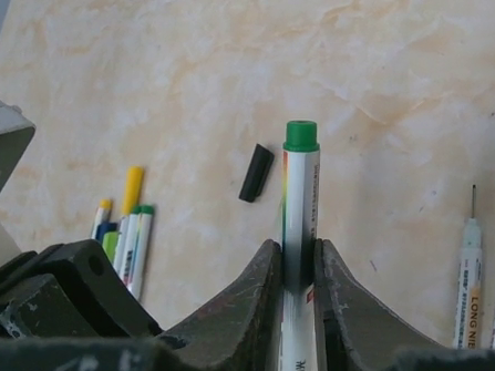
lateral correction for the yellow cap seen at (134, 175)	left
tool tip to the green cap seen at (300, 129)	3.9 cm
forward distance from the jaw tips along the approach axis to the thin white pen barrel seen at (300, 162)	1.1 cm
